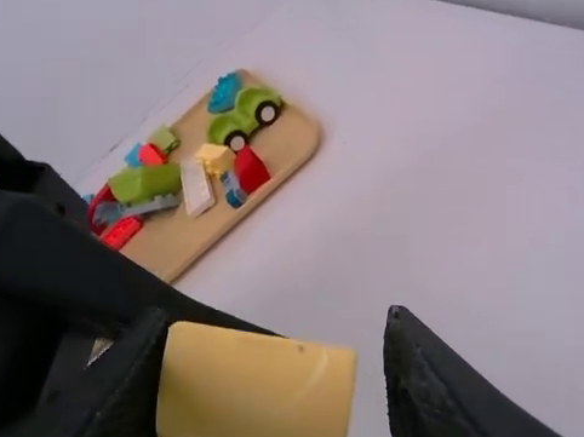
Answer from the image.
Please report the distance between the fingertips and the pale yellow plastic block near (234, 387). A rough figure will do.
0.02m
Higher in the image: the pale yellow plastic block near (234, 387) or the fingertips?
the fingertips
